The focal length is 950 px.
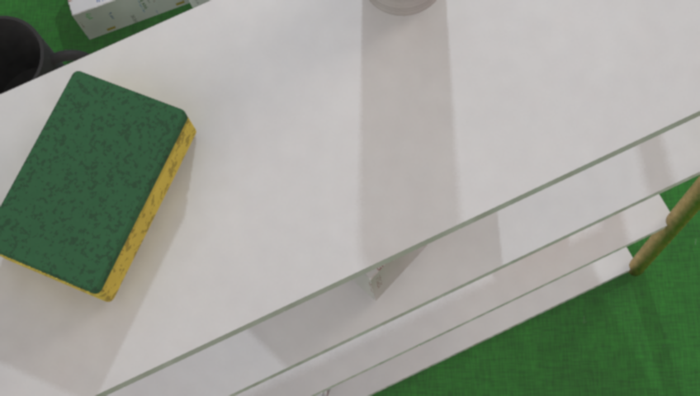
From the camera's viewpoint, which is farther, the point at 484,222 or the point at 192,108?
the point at 484,222

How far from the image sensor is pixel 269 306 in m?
0.431

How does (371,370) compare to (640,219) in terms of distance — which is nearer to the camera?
(640,219)

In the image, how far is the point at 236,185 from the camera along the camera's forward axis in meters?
0.451

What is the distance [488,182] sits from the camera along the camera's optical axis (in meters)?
0.441

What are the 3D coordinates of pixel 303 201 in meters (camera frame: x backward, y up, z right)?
(-0.445, -0.002, -0.022)

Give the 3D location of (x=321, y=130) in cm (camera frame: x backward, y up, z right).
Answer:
(-45.6, 3.2, -1.4)

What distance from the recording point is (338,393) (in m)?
0.822

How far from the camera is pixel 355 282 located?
22.41 inches

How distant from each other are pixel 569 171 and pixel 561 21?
0.253ft

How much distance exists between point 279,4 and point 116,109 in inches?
3.90

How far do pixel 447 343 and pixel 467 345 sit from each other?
0.017 metres

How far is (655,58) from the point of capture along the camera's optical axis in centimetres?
45.4

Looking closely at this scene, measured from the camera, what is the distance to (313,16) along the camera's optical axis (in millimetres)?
475

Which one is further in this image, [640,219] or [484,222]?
[640,219]

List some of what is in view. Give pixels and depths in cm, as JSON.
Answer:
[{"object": "sponge", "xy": [93, 185], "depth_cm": 43.0}]

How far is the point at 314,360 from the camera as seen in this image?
695 millimetres

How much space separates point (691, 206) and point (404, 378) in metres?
0.294
